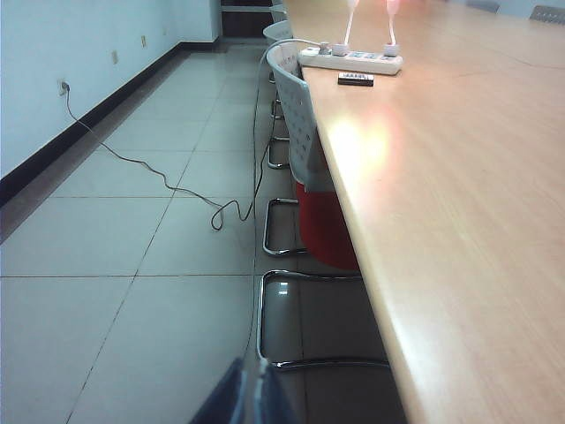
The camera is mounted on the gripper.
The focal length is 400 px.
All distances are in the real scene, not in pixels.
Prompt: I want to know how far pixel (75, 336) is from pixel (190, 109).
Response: Around 91.4 in, point to point.

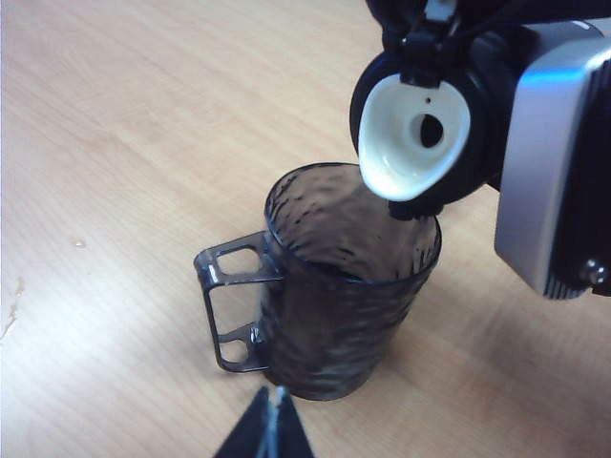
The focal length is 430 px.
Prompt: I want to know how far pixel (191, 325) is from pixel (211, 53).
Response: Around 14.1 in, point to point.

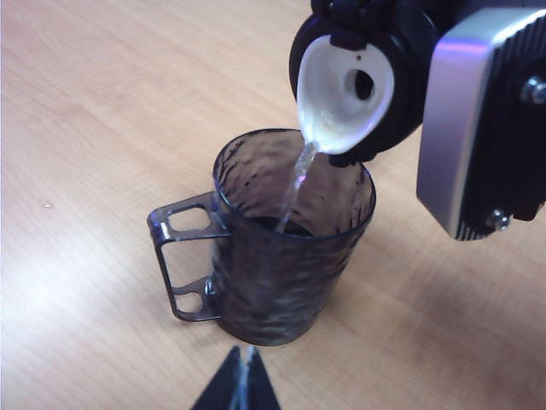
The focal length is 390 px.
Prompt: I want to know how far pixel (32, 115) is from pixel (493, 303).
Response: Around 15.1 in, point to point.

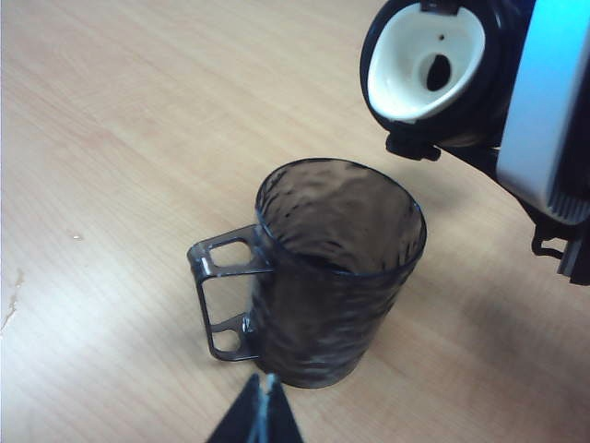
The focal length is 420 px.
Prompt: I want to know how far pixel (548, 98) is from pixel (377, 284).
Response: Around 3.3 in, point to point.

